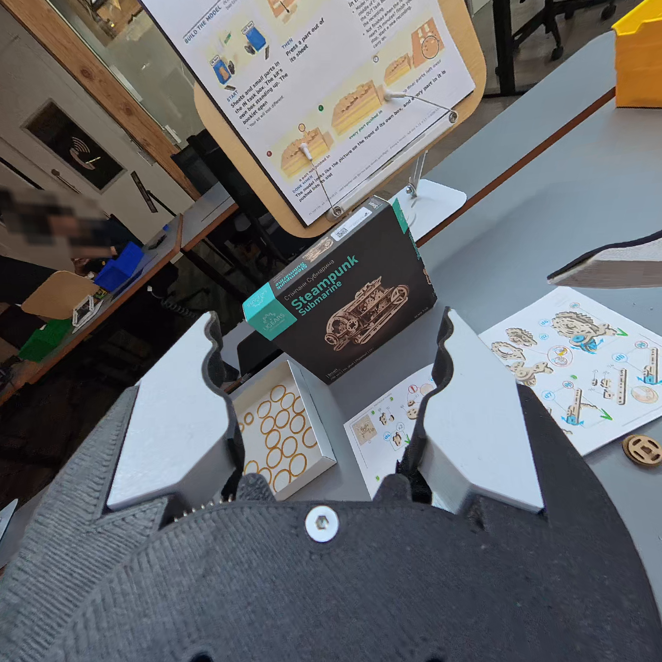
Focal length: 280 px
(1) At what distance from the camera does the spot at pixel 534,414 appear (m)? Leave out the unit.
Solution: 0.075
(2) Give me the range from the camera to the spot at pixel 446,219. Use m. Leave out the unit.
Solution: 0.474
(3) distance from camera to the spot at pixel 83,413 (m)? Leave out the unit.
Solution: 2.748
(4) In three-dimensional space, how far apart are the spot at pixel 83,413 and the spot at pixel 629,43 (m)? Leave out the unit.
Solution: 3.892
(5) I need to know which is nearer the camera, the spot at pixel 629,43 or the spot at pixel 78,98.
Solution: spot at pixel 629,43
